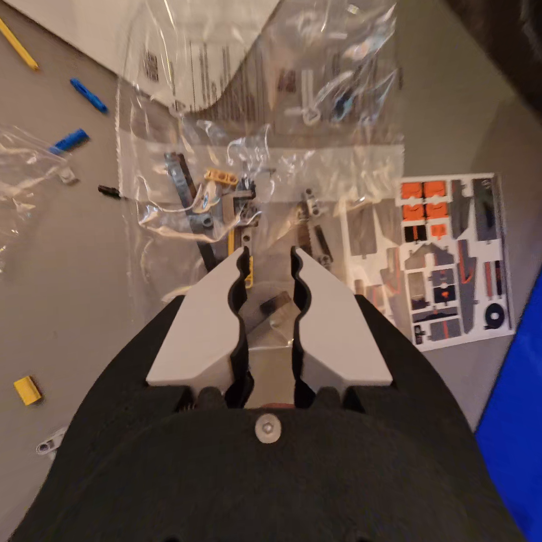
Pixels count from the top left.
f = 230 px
Prompt: Which sits in front relative to the camera, point (188, 19) or point (328, 352)?
Response: point (328, 352)

Prompt: What's the range from the camera to point (412, 89)?
Response: approximately 194 mm

Prompt: Quick one: depth of point (481, 83)?
Response: approximately 206 mm

Prompt: Is the camera closer to point (496, 494) than to point (65, 9)? (Y/N)
Response: Y

